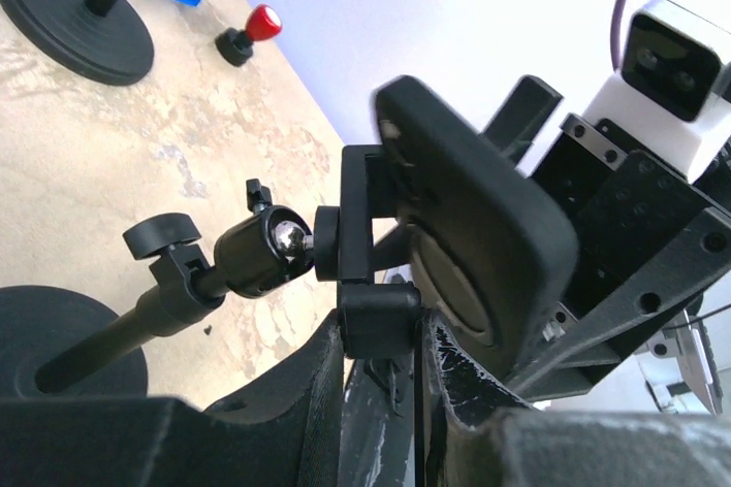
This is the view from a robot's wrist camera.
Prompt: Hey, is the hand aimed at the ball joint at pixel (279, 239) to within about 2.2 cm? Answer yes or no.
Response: No

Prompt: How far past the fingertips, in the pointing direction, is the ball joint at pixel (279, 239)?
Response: It's 3.4 cm.

